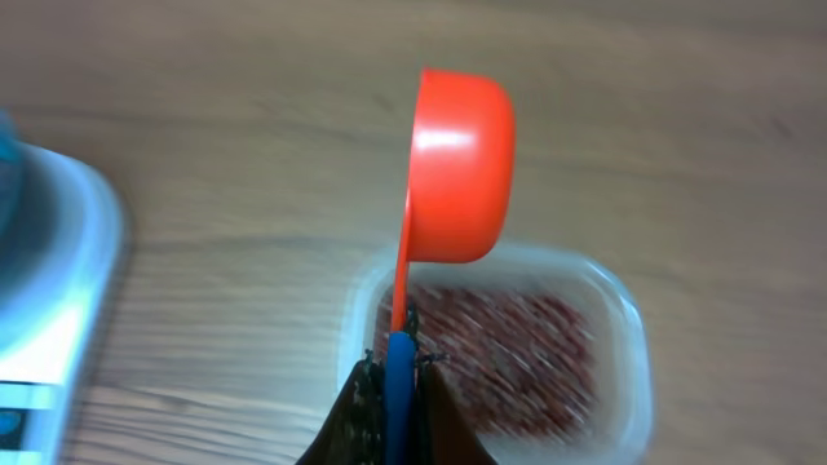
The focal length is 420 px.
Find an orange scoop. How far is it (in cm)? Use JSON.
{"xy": [460, 168], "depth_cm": 11.3}
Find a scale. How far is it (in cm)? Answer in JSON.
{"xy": [61, 238], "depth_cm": 26.8}
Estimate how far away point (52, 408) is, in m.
0.255
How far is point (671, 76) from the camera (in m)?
0.376
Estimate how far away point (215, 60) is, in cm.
37.1
